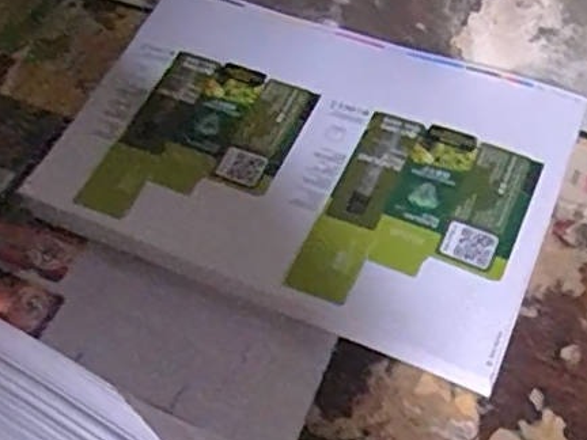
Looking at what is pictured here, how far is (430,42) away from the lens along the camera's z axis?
2.046 ft

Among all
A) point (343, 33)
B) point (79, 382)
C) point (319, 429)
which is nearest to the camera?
point (79, 382)

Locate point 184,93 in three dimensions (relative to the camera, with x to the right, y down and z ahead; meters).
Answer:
(-0.093, -0.108, 0.646)

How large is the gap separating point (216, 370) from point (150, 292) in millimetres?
79

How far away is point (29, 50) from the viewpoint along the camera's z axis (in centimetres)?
76.4

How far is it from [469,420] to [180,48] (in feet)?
1.271

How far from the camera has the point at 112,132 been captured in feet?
2.080

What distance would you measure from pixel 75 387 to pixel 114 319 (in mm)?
278

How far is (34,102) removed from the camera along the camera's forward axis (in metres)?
0.725

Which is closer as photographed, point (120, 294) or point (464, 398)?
point (464, 398)

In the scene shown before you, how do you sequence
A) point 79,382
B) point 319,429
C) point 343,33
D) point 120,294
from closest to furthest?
1. point 79,382
2. point 319,429
3. point 120,294
4. point 343,33

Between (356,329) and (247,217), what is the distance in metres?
0.119

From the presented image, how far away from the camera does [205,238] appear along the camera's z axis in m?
0.572

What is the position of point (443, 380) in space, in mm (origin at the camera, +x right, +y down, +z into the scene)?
(104, 112, 533)

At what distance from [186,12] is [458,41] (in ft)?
0.797

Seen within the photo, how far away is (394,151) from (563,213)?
0.462ft

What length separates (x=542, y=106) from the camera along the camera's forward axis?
603 mm

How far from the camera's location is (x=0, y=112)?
0.719 metres

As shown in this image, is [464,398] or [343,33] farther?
[343,33]

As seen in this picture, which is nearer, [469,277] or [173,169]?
[469,277]

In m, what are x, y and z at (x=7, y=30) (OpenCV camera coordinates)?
(-0.294, -0.195, 0.782)

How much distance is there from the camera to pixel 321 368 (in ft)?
1.780

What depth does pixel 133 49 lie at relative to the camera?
0.671m
